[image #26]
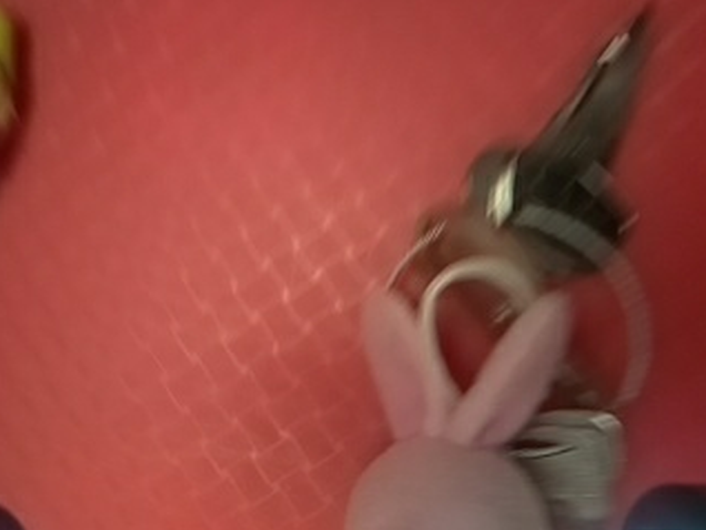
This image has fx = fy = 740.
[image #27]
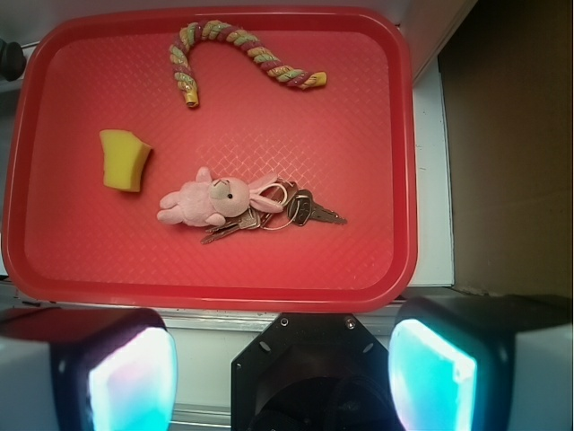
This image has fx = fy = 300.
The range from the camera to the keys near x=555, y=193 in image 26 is 14.7 cm.
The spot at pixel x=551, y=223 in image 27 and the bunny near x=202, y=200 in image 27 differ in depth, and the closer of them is the spot at pixel x=551, y=223 in image 27.
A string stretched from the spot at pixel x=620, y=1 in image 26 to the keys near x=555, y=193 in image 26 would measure 4.5 cm.
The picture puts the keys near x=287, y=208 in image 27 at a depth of 28.6 cm.
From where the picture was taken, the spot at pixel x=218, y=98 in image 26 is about 16.7 cm away.
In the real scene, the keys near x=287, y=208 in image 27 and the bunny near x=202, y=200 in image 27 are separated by 8.0 cm, point to point.
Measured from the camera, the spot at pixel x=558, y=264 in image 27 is 17.7 cm away.
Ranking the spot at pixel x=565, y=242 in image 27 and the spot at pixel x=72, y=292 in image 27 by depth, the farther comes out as the spot at pixel x=72, y=292 in image 27.
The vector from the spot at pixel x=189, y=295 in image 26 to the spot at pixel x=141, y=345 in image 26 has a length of 1.6 cm.
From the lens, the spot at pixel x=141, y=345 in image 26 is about 16.7 cm away.
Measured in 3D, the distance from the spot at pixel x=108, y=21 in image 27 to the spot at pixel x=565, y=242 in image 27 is 46.0 cm.
